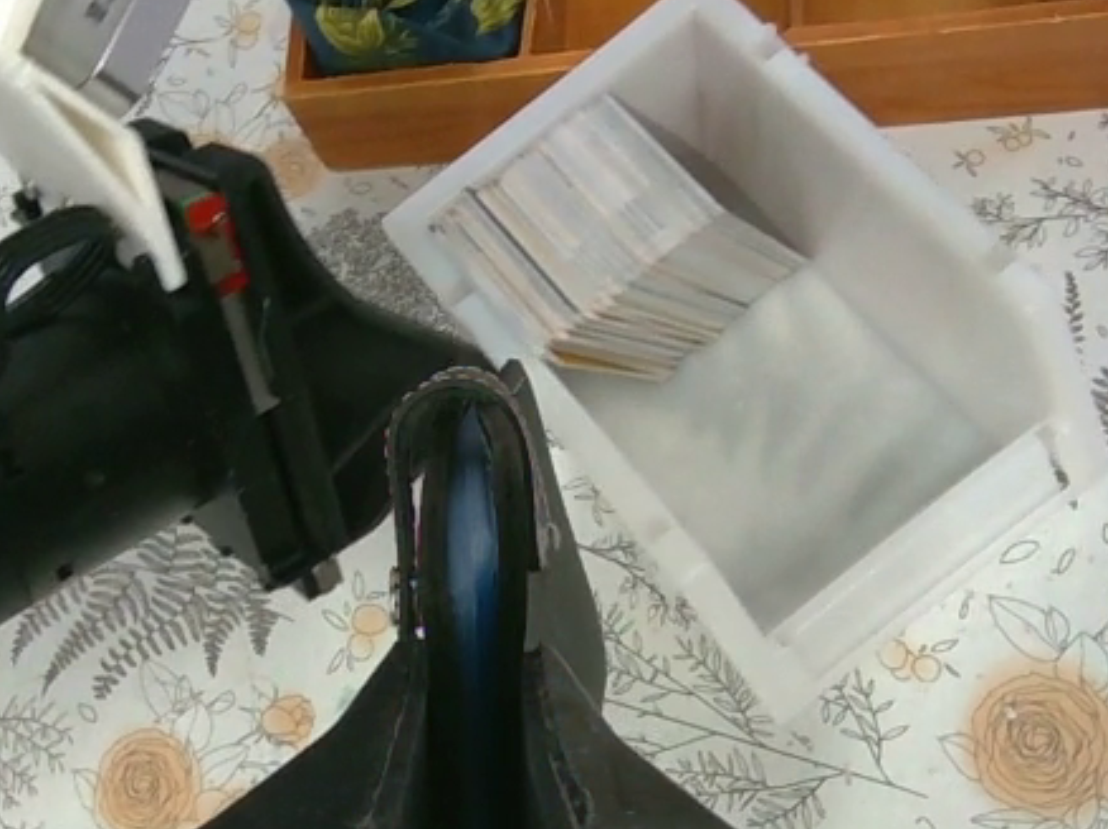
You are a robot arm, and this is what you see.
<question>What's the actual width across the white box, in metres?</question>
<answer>0.12 m</answer>
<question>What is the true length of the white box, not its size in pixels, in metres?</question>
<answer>0.18 m</answer>
